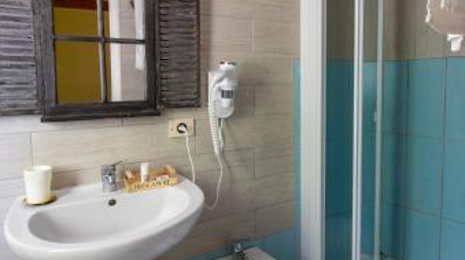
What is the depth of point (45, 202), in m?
1.089
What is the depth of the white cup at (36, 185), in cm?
106.2
